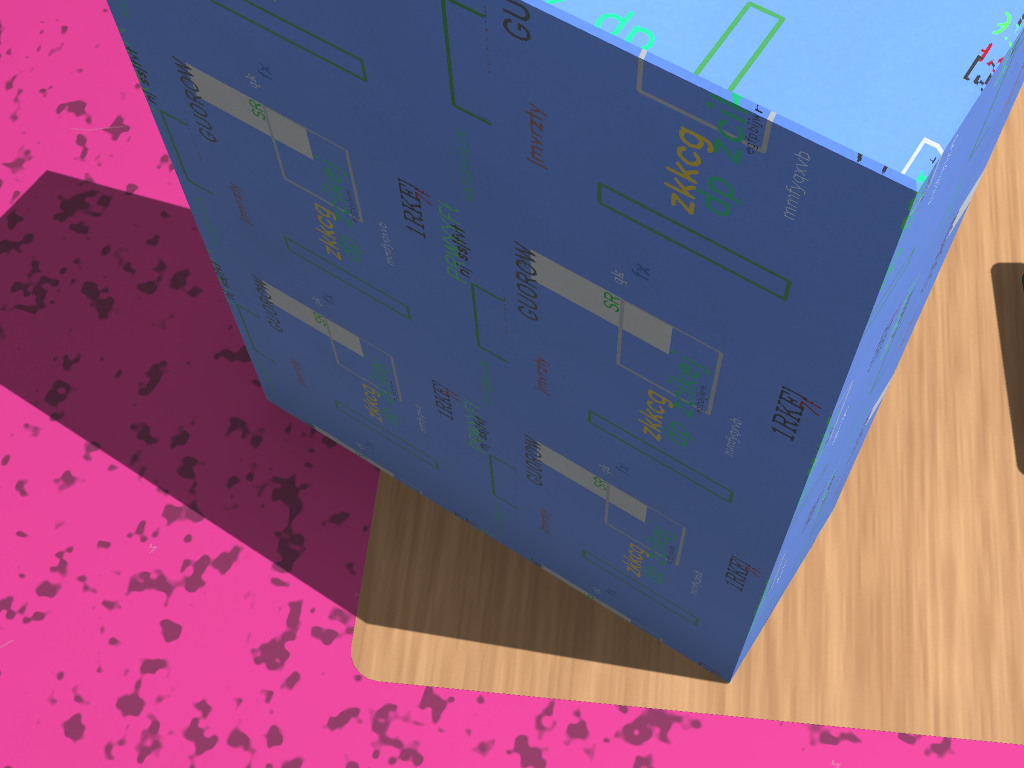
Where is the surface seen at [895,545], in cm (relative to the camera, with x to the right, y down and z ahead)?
(9.9, 4.2, 36.7)

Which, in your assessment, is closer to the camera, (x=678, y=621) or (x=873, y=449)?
(x=678, y=621)

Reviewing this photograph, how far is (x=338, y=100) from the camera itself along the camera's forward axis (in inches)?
9.10

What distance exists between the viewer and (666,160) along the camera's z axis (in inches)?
7.51

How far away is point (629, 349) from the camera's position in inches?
9.47

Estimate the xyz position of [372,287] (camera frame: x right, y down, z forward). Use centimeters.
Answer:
(-2.8, -1.9, 28.5)

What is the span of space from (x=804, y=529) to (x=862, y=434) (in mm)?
27

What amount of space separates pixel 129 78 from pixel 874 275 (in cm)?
32.2

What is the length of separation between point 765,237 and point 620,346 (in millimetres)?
54

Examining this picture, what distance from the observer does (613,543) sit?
0.320 metres

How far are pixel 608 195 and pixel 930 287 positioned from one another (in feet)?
0.295

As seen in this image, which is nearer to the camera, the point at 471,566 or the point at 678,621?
the point at 678,621

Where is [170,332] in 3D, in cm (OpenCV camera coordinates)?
(-9.7, -1.5, 40.3)

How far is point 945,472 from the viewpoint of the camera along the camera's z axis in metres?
0.376

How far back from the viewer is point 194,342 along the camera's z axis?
401 mm

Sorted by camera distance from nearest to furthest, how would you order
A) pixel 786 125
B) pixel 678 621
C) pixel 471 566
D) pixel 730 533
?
pixel 786 125, pixel 730 533, pixel 678 621, pixel 471 566

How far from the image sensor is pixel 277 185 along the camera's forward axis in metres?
0.272

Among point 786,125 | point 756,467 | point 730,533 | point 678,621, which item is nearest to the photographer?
point 786,125

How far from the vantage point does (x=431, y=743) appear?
0.347 metres

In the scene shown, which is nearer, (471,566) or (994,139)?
(994,139)

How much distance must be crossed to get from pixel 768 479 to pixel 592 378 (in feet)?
0.119

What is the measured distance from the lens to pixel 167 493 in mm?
380

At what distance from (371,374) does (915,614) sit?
151mm
